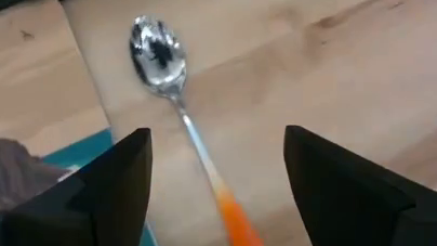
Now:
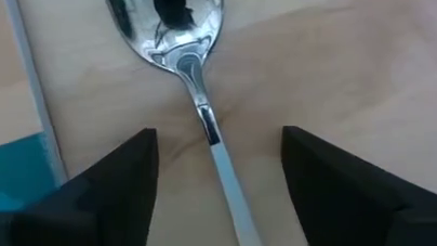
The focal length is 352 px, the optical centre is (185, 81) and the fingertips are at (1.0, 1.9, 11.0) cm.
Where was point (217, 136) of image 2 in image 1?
[191, 126]
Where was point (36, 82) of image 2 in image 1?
[102, 108]
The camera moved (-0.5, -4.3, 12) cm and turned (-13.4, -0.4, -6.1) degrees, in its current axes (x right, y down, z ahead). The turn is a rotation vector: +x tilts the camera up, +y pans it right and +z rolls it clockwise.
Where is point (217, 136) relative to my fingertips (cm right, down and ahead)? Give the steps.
Same point in image 1: (191, 126)
Lens distortion: small
Without the rotation = (191, 126) rotated by (13.4, 0.4, 6.1) degrees = (193, 44)
Disparity in y = 44 - 136 = -92 px
Pixels from centre = 44 - 81 = -37 px
Depth = (focal length · move down - pixels from centre · move ahead) / disparity = (352 · (-4.3) - (-37) · 12) / (-92) = (-1513.6 - (-444)) / (-92) = -1069.6 / (-92) = 11.6 cm
Right of the camera = (x - centre x) · depth / focal length = (217 - 185) · 11.6 / 352 = 1.1 cm
Down from the camera = (y - centre y) · depth / focal length = (136 - 81) · 11.6 / 352 = 1.8 cm
From the fingertips = (right, down, depth) - fingertips = (1.1, 1.8, 11.6) - (1.0, 1.9, 11.0) = (0.1, -0.1, 0.6) cm
Between the fingers? maybe
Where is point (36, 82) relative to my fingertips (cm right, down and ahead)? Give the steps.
Same point in image 1: (102, 108)
Lens distortion: small
Without the rotation = (102, 108) rotated by (13.4, 0.4, 6.1) degrees = (106, 16)
Disparity in x = 106 - 36 = 70 px
Pixels from centre = 106 - 185 = -79 px
Depth = (focal length · move right - pixels from centre · move ahead) / disparity = (352 · (-0.5) - (-79) · 12) / 70 = (-176 - (-948)) / 70 = 772 / 70 = 11.0 cm
Right of the camera = (x - centre x) · depth / focal length = (36 - 185) · 11.0 / 352 = -4.7 cm
Down from the camera = (y - centre y) · depth / focal length = (82 - 81) · 11.0 / 352 = 0.0 cm
From the fingertips = (right, down, depth) - fingertips = (-4.7, 0.0, 11.0) - (1.0, 1.9, 11.0) = (-5.7, -1.9, 0.0) cm
Between the fingers? no
